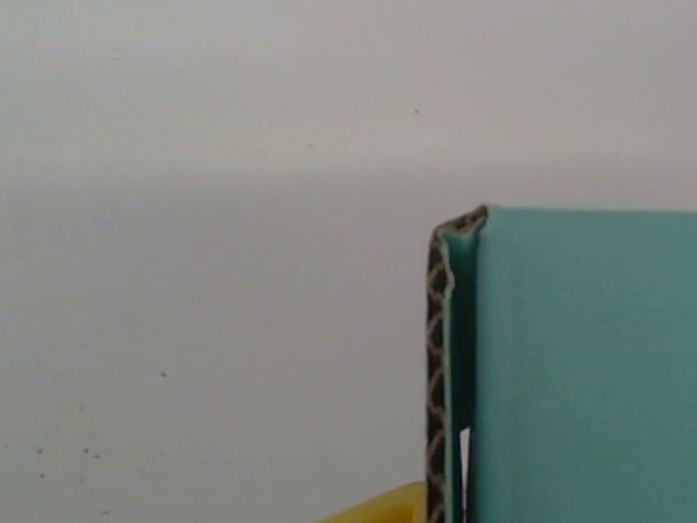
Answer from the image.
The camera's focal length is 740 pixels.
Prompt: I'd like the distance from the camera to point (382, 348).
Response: 237mm

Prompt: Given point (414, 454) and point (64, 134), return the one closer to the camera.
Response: Point (414, 454)

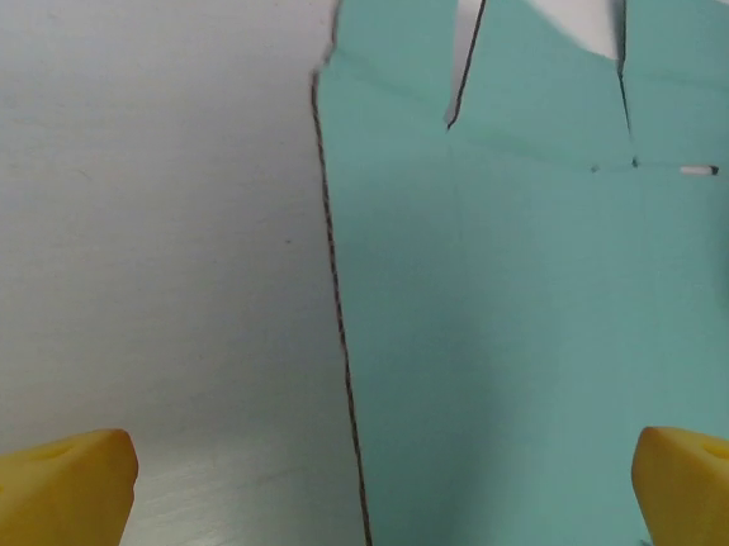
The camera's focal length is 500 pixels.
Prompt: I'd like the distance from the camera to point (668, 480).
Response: 83mm

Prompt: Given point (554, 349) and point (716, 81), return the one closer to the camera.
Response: Point (554, 349)

